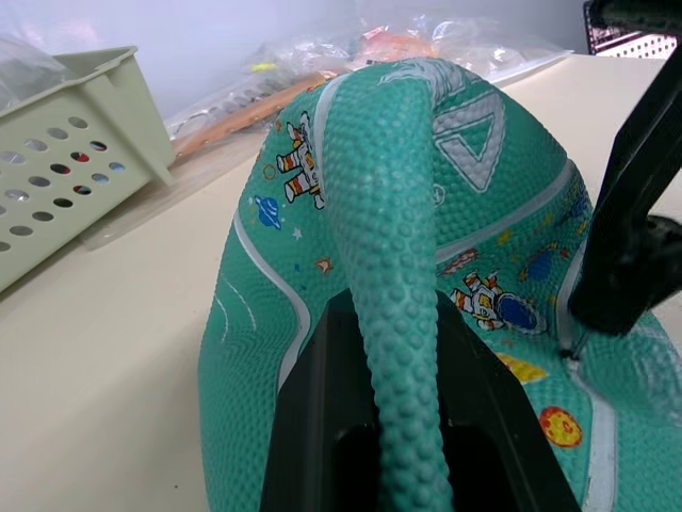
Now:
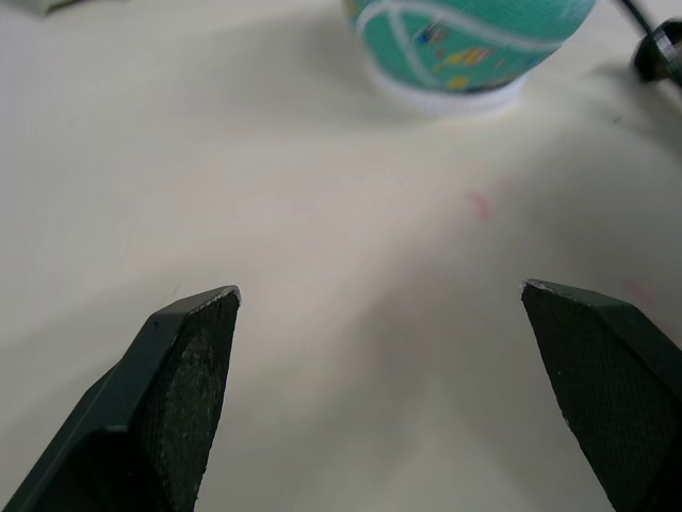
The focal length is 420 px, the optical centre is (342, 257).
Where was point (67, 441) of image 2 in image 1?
on the gripper
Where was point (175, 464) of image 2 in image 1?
on the gripper
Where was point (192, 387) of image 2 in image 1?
on the gripper
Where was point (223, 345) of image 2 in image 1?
on the gripper
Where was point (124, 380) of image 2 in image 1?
on the gripper
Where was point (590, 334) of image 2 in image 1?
on the gripper
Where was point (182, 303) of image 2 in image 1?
on the gripper
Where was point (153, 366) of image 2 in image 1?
on the gripper
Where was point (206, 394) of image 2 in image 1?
on the gripper
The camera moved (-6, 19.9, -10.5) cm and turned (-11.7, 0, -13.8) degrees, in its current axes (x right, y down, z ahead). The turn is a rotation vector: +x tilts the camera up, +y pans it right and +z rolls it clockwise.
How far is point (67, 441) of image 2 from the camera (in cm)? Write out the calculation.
Same point in image 1: it moves with the camera, so can't triangulate
Depth ~ 5.5 cm
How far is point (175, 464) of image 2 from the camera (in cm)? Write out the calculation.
Same point in image 1: it moves with the camera, so can't triangulate
Depth ~ 6.4 cm
